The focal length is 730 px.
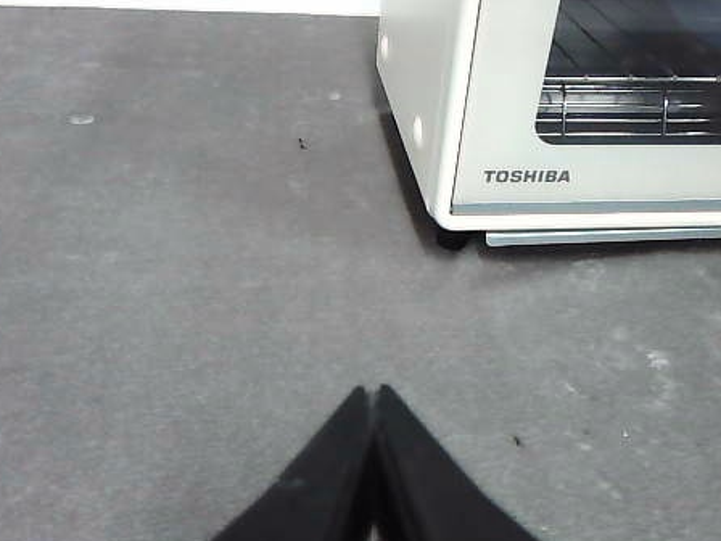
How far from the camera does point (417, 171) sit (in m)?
0.370

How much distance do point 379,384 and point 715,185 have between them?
0.193 metres

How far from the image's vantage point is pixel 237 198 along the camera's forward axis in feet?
1.345

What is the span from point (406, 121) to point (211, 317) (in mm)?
154

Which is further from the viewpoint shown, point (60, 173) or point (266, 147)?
point (266, 147)

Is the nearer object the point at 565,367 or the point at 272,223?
the point at 565,367

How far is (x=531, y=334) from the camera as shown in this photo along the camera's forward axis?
327 millimetres

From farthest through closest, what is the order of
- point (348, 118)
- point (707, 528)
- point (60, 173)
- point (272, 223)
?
1. point (348, 118)
2. point (60, 173)
3. point (272, 223)
4. point (707, 528)

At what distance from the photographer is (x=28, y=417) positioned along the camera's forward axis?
27.5cm

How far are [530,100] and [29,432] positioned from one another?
0.236m

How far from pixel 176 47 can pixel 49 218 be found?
0.884 feet

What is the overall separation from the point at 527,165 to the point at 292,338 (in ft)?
0.432

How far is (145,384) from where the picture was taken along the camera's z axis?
0.292m

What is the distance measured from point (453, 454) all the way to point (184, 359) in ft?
0.378

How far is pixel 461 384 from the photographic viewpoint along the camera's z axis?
0.984 ft

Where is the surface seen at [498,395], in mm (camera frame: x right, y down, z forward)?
(55, 50, 296)

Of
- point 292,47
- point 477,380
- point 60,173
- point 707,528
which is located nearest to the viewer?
point 707,528

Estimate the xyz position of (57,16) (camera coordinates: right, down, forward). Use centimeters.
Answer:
(-27.1, -22.7, 65.0)

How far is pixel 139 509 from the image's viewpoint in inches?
9.68

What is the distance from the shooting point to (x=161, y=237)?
1.229 feet

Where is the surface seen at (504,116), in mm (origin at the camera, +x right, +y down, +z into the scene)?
(63, -67, 314)

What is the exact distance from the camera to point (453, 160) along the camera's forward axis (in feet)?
1.069

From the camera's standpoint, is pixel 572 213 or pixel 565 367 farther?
pixel 572 213
